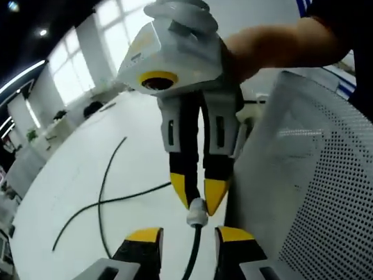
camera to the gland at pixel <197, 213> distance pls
0.133 meters
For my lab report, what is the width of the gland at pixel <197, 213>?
0.018 meters
